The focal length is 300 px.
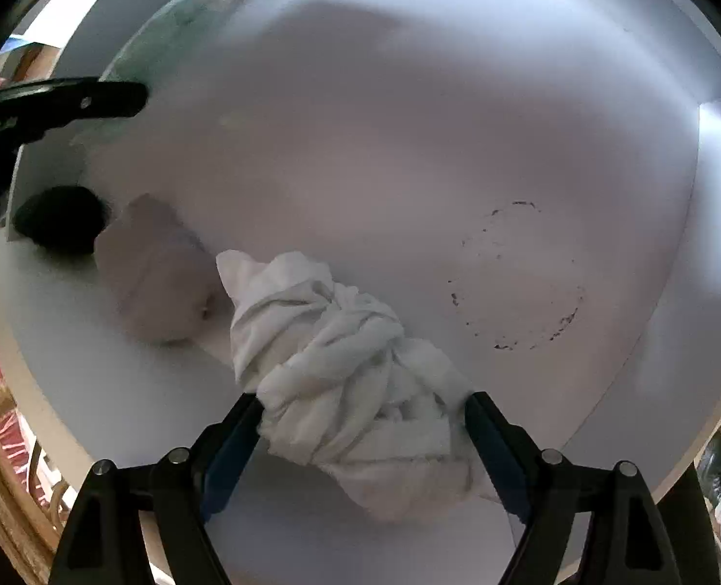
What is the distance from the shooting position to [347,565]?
0.406ft

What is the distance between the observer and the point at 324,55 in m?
0.132

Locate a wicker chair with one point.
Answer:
(2, 458)

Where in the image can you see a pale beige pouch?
[157, 283]

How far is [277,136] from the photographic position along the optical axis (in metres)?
0.148

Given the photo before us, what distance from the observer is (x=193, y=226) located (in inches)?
6.32

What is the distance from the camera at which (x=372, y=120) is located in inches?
5.51
